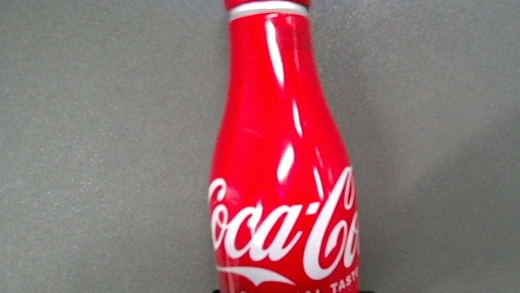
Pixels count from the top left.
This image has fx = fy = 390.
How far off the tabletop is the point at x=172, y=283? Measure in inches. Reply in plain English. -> The point at x=172, y=283 is 0.0 inches above the tabletop.
